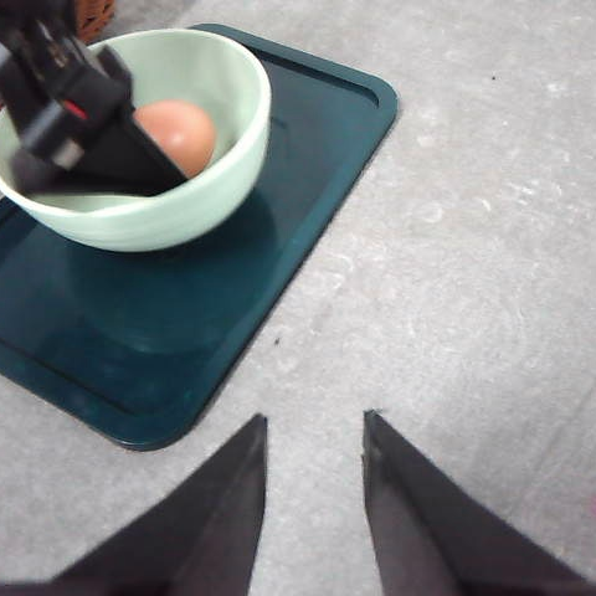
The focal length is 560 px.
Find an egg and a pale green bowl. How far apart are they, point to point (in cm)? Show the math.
Egg: at (176, 124), depth ≈ 27.6 cm
Pale green bowl: at (205, 68), depth ≈ 29.7 cm
Offset across the image ≈ 3.7 cm
Depth offset = 29.7 - 27.6 = 2.1 cm
Straight-line distance = sqrt(offset across the image^2 + depth offset^2) = sqrt(3.7^2 + 2.1^2) = 4.3 cm
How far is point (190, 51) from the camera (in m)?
0.295
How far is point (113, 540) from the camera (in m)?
0.076
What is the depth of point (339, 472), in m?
0.243
